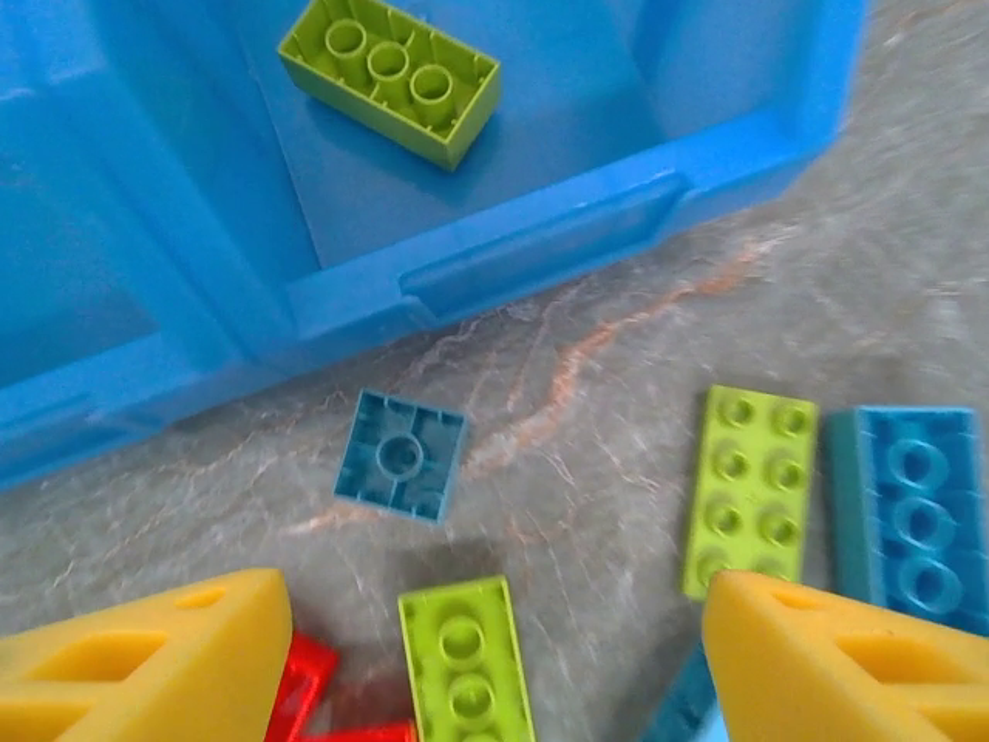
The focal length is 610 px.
Should I advise someone starting from the blue brick at column 399, row 464 to search to the right in the image for the yellow-green brick at column 761, row 436?
[1] no
[2] yes
2
Which word wrongly describes where the blue brick at column 399, row 464 is relative to the yellow-green brick at column 761, row 436, right or left?
[1] right
[2] left
1
